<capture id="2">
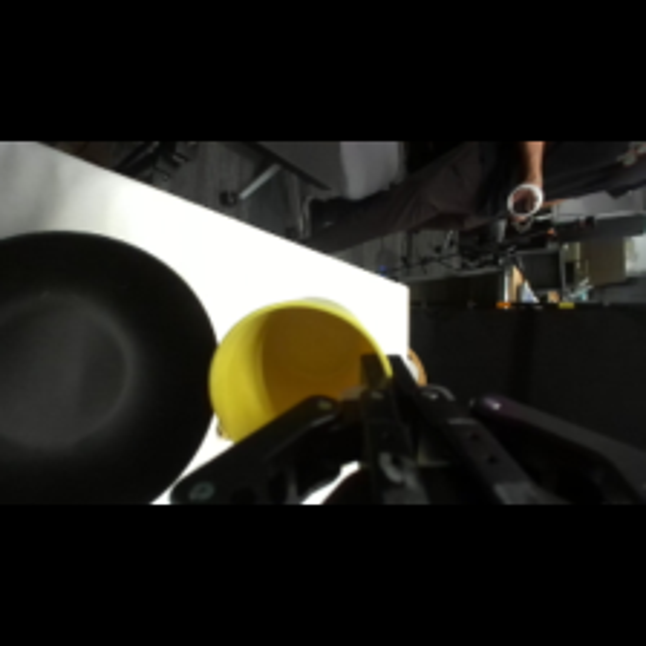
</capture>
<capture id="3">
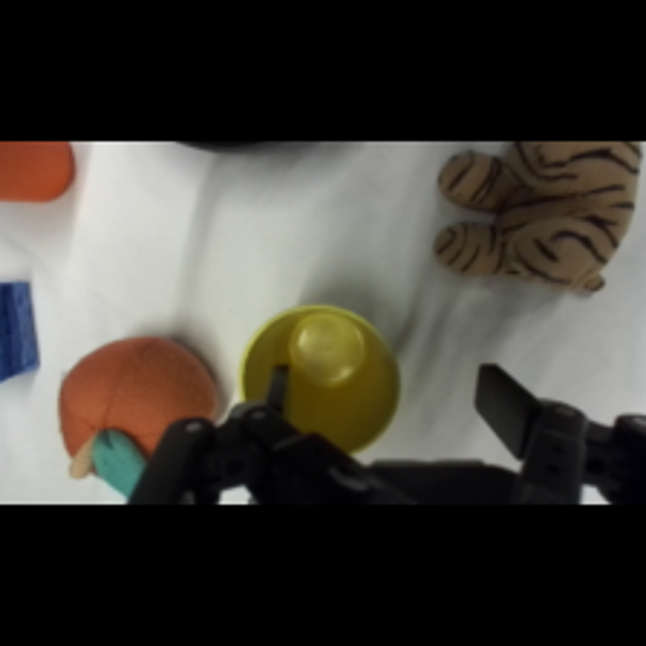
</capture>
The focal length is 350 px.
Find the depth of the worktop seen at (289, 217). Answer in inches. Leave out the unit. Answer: 9.3
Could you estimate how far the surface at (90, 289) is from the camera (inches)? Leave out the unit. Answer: 10.2
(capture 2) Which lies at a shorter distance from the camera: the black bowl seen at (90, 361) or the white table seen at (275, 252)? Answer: black bowl
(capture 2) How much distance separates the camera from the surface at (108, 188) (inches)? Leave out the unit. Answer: 10.5
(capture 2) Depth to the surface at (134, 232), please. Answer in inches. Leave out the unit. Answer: 11.1
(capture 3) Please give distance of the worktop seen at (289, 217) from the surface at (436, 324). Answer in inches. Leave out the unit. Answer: 4.9
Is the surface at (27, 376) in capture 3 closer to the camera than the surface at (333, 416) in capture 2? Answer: No.
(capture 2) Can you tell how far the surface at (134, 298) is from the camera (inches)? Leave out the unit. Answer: 10.2
